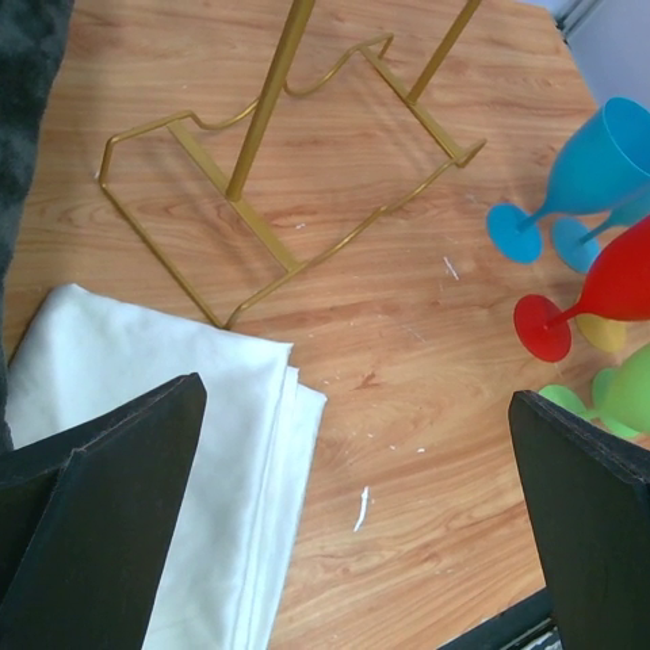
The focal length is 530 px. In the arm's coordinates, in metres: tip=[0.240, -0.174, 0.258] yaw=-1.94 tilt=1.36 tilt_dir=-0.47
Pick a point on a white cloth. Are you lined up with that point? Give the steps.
White cloth: pixel (95, 351)
Going straight down, the gripper lands at: (213, 503)
Gap right in the image ≈ -0.089 m
Gap up in the image ≈ 0.089 m
Image right, in the arm's axes = (cos(yaw), sin(yaw)) = (cos(-1.94), sin(-1.94)) = (-0.361, -0.933)
Image up, in the arm's axes = (-sin(yaw), cos(yaw)) = (0.933, -0.361)
Move = gap right × image right + gap up × image up = -0.089 × (-0.361, -0.933) + 0.089 × (0.933, -0.361) = (0.115, 0.051) m
New position = tip + move = (0.240, -0.174) + (0.115, 0.051) = (0.355, -0.123) m
Distance to move = √(0.115² + 0.051²) = 0.126 m
Lined up (within 0.02 m)? 0.126 ≥ 0.02, so no
